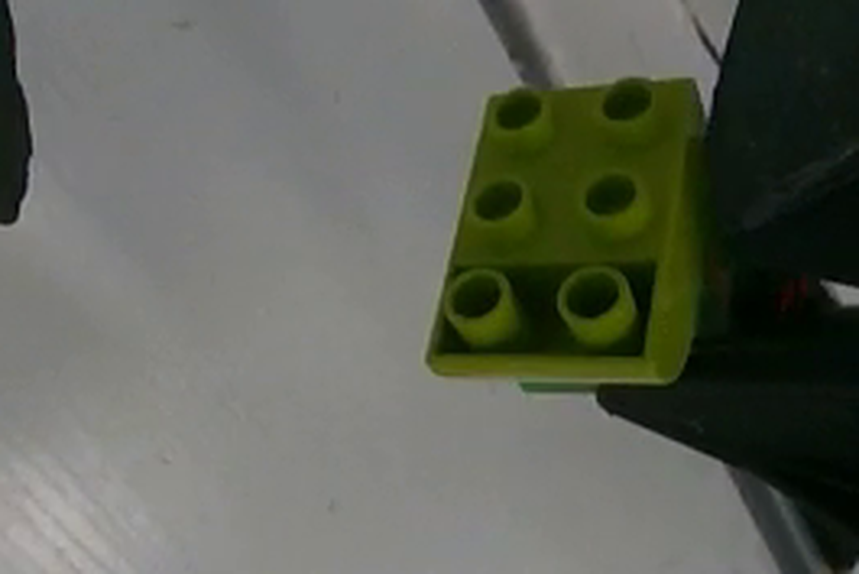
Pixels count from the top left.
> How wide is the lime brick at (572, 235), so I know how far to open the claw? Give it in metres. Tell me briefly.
That'd be about 0.033 meters.
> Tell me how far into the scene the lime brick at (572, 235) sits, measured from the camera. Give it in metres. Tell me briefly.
Roughly 0.173 meters.
